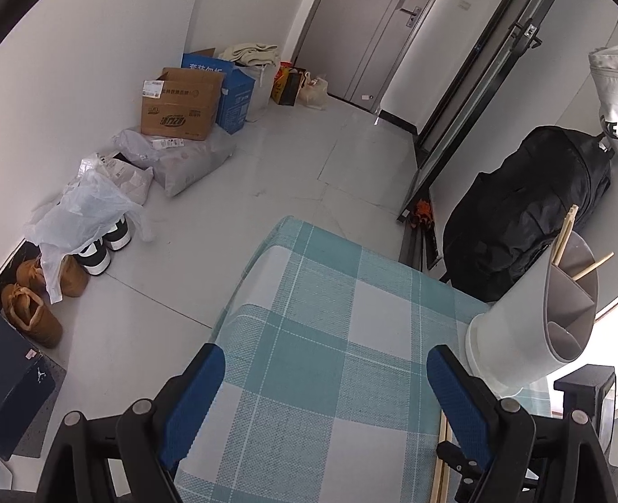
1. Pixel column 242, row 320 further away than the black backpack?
No.
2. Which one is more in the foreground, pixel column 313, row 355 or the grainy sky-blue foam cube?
Not in frame.
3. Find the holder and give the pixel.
column 519, row 333
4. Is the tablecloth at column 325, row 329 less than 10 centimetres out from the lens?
No.
